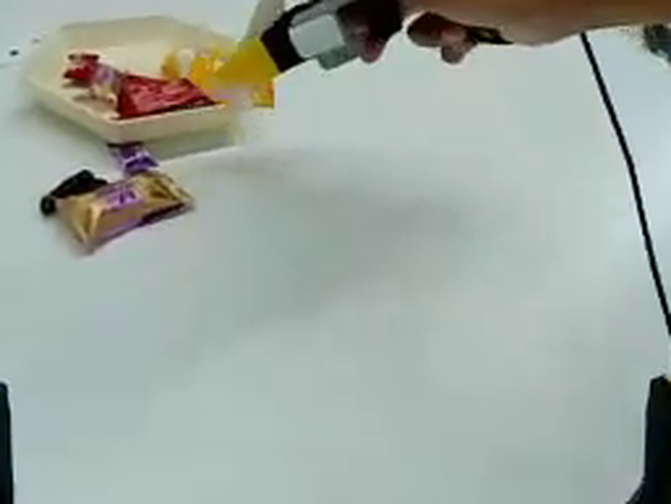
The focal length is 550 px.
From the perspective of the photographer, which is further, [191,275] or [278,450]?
[191,275]

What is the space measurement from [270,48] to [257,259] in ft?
0.433

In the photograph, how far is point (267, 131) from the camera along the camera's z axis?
45.6 cm

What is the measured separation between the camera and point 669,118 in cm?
72.0

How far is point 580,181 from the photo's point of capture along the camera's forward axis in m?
0.505

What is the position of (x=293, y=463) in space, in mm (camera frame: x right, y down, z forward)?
(-19, 101, 248)

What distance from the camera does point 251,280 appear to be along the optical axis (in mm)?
329

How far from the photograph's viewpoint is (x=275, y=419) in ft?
0.868

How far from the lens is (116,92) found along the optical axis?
1.353ft

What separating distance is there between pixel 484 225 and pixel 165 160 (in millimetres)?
249

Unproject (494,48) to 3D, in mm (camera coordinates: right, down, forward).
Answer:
(242, -298, 762)

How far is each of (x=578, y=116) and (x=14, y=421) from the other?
66.2cm

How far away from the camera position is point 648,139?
636 mm

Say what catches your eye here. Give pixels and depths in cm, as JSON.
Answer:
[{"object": "white table", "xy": [340, 306], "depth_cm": 32.9}, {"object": "tray", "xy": [61, 56], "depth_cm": 44.9}]

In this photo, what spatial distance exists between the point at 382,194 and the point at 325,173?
48 mm

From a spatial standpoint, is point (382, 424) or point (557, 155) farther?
point (557, 155)

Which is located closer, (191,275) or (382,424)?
(382,424)

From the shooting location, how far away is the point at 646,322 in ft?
1.208
